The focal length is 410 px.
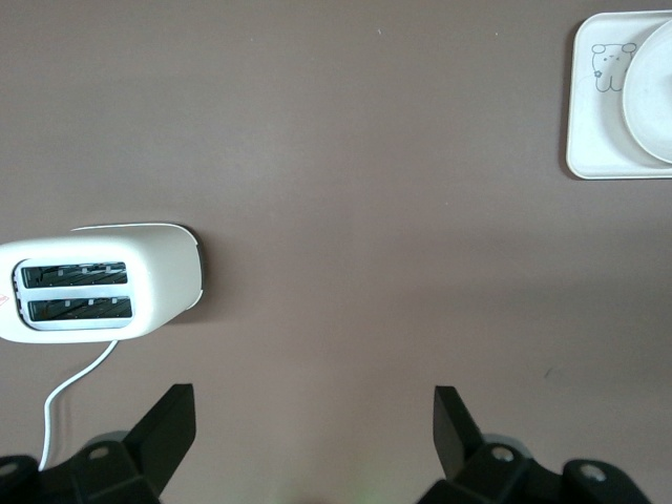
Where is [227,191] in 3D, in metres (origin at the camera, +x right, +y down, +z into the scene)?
(-0.167, -0.097, 0.607)

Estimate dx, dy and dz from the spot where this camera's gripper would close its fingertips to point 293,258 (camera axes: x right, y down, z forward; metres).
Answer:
(-0.059, -0.059, 0.456)

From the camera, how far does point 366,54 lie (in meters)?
0.57

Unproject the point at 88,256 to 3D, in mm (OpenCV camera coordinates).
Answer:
(-300, 0, 484)

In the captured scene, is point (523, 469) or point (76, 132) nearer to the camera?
point (523, 469)

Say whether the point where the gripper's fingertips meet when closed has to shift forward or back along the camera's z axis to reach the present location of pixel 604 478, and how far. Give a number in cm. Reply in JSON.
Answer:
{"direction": "back", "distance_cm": 7.2}

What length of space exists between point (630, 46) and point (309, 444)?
0.76 m

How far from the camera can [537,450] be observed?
65.7 cm

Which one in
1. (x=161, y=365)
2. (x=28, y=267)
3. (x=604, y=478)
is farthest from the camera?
(x=161, y=365)

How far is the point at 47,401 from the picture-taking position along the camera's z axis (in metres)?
0.67

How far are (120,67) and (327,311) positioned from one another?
1.534ft

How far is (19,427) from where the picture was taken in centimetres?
67.8

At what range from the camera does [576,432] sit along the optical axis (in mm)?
650

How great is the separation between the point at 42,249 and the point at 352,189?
40.3 cm

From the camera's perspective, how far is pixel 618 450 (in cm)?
65.3

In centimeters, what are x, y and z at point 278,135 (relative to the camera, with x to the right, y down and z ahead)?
(-8.8, -17.6, 59.2)

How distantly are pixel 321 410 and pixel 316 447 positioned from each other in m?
0.07

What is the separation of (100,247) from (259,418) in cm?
36.5

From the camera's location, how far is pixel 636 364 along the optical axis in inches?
24.78

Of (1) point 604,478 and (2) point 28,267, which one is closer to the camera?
(1) point 604,478

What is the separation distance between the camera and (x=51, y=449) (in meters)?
0.69

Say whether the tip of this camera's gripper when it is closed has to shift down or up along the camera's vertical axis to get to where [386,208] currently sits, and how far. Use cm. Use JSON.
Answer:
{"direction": "up", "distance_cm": 13.3}

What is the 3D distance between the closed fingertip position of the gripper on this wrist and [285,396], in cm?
52.4

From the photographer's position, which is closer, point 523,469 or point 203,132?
point 523,469

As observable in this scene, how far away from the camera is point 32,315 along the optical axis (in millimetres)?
502

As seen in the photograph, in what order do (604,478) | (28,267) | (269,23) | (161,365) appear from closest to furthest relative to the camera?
1. (604,478)
2. (28,267)
3. (269,23)
4. (161,365)

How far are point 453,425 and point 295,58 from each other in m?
0.57
